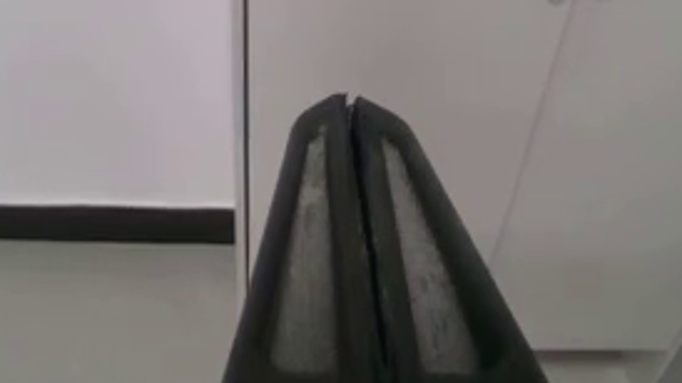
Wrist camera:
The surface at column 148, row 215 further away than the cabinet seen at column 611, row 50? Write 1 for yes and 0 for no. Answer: 1
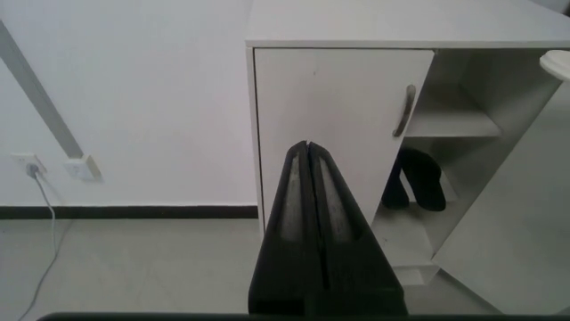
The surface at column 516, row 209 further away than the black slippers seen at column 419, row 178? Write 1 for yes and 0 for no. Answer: 0
